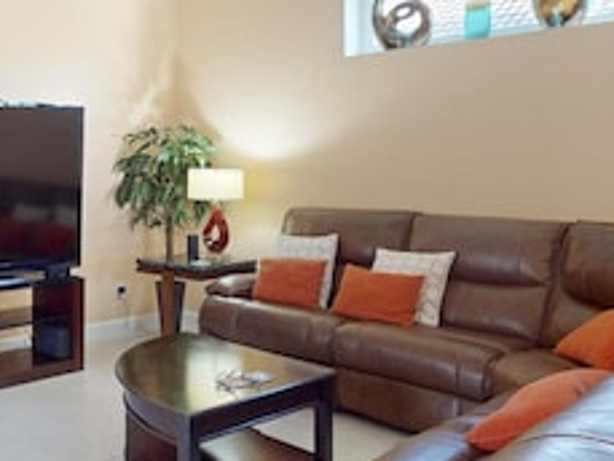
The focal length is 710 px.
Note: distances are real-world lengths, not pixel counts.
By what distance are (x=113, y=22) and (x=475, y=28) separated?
2.40 metres

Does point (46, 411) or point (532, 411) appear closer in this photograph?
point (532, 411)

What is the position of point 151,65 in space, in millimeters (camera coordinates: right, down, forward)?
(-1201, -1284, 5399)

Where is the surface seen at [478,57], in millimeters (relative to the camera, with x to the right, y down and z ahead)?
(900, -996, 4441)

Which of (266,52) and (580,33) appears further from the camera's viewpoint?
(266,52)

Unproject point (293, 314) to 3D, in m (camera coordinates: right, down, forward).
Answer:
(-0.11, 0.45, 4.05)

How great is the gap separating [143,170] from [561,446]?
4.34 m

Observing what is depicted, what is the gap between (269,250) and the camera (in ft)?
16.9

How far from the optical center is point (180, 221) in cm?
520

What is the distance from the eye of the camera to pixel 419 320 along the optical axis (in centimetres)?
412

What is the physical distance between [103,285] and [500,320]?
2643 mm

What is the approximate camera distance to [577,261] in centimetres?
394

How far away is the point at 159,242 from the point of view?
563 centimetres

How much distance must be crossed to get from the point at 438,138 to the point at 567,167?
0.68m

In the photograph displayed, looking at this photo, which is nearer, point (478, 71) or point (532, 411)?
point (532, 411)

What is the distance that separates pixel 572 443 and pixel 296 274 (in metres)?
3.44

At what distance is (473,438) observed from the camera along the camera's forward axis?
2289mm

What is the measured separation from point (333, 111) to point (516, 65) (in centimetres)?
110

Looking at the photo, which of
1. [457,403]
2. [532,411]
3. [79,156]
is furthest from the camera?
[79,156]

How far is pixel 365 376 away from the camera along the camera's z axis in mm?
3781

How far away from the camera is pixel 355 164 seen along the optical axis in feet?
16.0

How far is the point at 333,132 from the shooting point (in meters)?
4.93

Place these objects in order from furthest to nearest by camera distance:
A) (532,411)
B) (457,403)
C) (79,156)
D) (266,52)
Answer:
(266,52) > (79,156) > (457,403) > (532,411)
